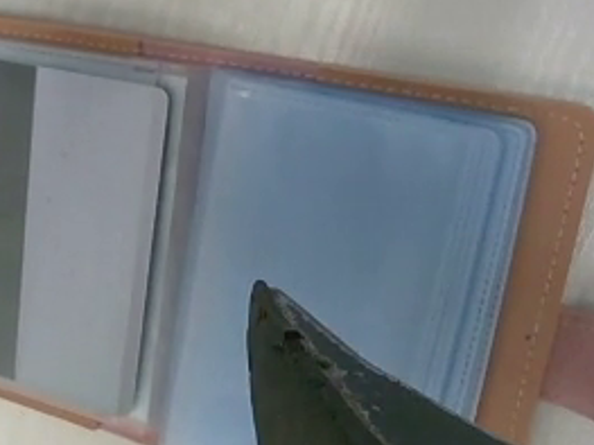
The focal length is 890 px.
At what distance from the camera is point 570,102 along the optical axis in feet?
0.619

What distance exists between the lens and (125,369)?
0.225 m

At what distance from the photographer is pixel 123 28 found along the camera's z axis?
20.8cm

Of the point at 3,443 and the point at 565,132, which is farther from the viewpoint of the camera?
the point at 3,443

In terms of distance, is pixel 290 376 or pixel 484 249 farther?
pixel 484 249

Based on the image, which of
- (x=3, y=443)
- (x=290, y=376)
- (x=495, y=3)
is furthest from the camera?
(x=3, y=443)

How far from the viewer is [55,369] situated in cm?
23.0

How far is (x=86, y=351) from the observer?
0.742 feet

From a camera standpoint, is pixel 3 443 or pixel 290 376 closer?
pixel 290 376

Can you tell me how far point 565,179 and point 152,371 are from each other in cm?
10.7

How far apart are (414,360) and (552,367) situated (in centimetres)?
2.8

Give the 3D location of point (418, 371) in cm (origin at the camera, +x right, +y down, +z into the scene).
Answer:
(2.6, 3.3, 20.6)

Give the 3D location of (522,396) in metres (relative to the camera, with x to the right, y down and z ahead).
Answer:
(0.047, 0.037, 0.202)

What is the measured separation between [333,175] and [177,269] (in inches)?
1.79

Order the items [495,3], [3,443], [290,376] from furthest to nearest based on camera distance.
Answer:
[3,443] > [495,3] > [290,376]

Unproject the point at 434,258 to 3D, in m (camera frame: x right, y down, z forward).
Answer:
(0.029, 0.008, 0.199)

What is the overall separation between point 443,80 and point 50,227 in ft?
0.330

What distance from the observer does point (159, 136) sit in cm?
20.6

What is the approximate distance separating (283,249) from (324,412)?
4.36 inches

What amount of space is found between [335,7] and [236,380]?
3.59 inches

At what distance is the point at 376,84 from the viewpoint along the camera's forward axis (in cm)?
19.7

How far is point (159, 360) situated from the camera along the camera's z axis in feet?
0.729

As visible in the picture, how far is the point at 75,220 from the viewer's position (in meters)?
0.216
